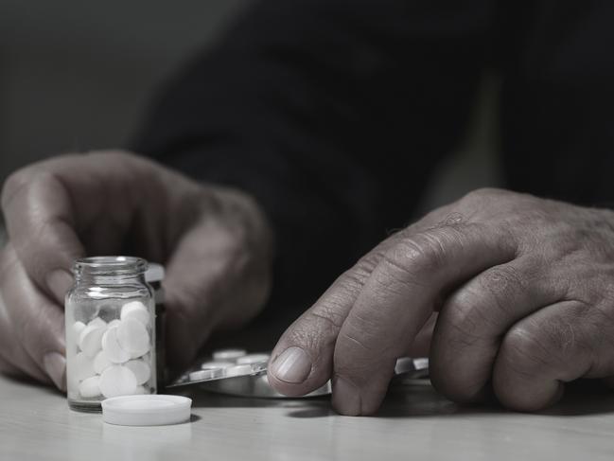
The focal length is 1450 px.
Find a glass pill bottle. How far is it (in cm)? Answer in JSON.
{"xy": [109, 332], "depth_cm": 46.5}
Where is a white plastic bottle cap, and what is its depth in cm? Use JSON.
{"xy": [147, 410], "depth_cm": 44.6}
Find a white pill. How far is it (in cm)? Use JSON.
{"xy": [133, 337], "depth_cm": 46.6}
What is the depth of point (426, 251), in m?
0.453
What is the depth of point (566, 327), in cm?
45.8
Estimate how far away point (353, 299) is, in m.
0.465
